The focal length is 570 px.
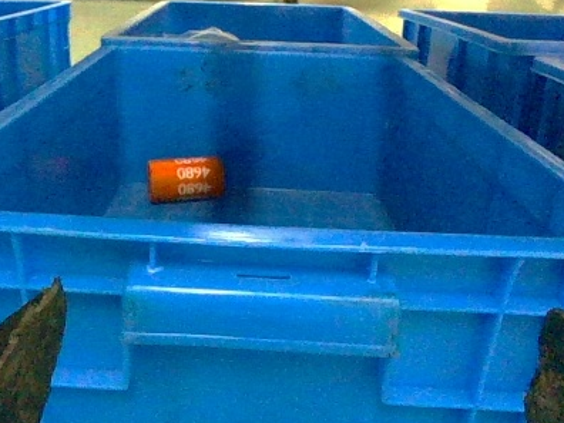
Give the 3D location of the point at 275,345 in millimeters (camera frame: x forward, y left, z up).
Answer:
(220, 3, -50)

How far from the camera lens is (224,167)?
0.639 meters

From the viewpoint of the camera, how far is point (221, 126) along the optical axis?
0.622 meters

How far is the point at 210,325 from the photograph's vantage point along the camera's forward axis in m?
0.215

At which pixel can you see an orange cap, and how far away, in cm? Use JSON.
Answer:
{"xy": [184, 178], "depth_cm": 58.9}

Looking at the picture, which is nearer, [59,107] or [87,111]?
[59,107]

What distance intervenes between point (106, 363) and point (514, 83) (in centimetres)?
58.2

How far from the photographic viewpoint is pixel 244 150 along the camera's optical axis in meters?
0.635

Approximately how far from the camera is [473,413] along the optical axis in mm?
252

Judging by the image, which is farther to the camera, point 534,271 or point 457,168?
point 457,168

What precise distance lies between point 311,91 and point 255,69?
0.065 m

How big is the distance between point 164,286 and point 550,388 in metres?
0.142

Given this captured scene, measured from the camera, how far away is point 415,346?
0.241m

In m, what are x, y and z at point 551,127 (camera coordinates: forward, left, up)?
(0.629, -0.283, 0.090)

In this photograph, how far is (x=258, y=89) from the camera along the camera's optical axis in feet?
2.003

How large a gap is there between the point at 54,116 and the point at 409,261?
0.956ft

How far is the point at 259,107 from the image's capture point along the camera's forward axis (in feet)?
2.029

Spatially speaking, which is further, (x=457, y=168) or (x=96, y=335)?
(x=457, y=168)
